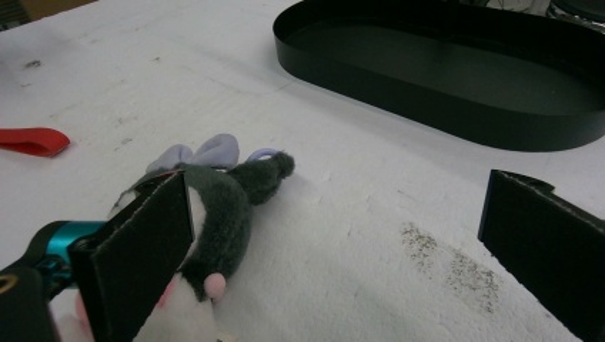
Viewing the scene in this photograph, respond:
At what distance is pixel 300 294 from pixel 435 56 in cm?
26.0

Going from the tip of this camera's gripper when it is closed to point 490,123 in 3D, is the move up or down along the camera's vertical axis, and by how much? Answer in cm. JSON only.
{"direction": "up", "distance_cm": 3.9}

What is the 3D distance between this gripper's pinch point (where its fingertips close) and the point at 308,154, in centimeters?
10.5

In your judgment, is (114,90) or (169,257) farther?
(114,90)

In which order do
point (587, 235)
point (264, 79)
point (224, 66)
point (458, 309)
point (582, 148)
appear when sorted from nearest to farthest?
point (587, 235) < point (458, 309) < point (582, 148) < point (264, 79) < point (224, 66)

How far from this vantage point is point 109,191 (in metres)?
0.203

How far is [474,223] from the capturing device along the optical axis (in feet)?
0.550

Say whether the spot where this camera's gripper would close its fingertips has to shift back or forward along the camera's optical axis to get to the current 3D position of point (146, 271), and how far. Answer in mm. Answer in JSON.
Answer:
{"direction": "back", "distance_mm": 43}

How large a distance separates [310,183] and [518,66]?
22.6 centimetres

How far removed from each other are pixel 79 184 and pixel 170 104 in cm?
9.9

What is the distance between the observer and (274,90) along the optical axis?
27.6 cm

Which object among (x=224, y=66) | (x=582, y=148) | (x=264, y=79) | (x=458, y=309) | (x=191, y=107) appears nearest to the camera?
(x=458, y=309)

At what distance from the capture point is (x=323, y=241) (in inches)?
6.56

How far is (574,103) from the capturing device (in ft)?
0.761

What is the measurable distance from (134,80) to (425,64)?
0.285 metres

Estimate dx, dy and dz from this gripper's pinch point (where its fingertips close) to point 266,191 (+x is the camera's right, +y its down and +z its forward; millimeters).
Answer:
(-27, 2, 46)

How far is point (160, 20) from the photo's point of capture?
16.95 inches

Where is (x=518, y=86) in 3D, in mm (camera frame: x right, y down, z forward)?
(179, -71, 253)

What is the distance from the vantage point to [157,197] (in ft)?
0.248

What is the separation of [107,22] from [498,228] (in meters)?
0.541

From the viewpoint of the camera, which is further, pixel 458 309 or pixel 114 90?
pixel 114 90

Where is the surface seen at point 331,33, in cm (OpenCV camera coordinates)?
(3.4, -15.6, 34.7)

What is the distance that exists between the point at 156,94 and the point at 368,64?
202 mm

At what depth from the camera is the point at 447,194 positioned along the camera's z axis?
0.183 m

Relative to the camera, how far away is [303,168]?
0.676 ft

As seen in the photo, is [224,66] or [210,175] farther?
[224,66]

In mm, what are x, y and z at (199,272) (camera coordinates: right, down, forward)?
(-41, 40, 123)
